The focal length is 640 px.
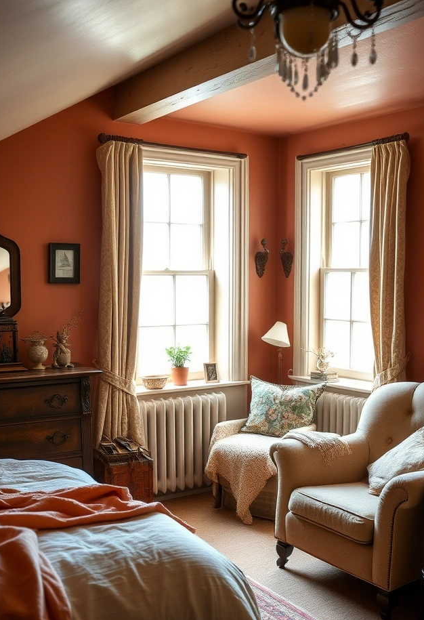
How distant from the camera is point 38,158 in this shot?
4.26 meters

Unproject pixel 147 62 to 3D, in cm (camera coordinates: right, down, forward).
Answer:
(-38, -144, 378)

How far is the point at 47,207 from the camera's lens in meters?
4.31

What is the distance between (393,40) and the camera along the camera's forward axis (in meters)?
3.24

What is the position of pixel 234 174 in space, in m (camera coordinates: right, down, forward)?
(0.18, -1.09, 5.21)

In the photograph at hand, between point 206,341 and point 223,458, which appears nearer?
point 223,458

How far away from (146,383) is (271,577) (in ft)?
5.78

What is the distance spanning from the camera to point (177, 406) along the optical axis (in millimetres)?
4759

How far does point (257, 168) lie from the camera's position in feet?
17.8

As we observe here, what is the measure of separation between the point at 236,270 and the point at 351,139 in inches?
52.3

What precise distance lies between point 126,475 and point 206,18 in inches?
106

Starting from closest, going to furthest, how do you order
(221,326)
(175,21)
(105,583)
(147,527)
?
1. (105,583)
2. (147,527)
3. (175,21)
4. (221,326)

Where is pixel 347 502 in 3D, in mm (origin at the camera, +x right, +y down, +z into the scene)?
(713, 1010, 3306)

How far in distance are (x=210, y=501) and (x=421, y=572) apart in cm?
208

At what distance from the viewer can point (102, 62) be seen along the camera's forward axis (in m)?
3.06

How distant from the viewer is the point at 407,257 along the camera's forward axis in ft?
14.9

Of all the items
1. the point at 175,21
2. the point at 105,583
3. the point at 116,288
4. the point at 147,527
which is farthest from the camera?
the point at 116,288

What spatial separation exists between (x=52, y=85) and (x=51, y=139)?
1504 millimetres

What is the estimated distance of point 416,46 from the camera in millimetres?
3324

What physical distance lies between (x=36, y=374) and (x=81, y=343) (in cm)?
73

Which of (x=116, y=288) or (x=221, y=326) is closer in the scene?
(x=116, y=288)

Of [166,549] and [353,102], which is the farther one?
[353,102]

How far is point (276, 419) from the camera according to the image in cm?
468
